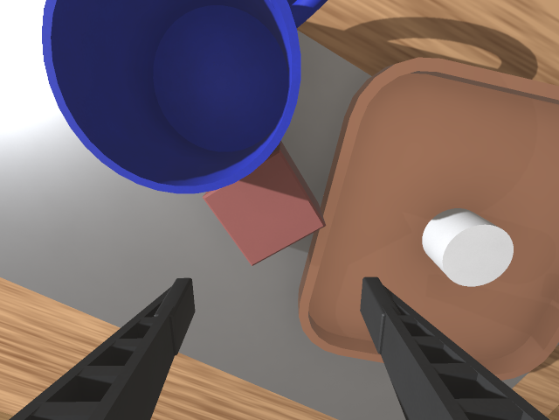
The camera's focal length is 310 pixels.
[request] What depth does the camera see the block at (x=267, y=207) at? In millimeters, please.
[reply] Approximately 168 mm
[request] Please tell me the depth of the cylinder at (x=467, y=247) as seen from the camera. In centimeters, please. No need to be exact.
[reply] Approximately 19 cm
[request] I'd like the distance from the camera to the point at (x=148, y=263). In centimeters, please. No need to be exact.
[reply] Approximately 23 cm
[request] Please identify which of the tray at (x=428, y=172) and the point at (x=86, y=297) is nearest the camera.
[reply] The tray at (x=428, y=172)
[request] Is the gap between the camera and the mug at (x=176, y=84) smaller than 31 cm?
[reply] Yes
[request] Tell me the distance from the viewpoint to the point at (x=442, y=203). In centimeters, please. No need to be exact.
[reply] Approximately 21 cm
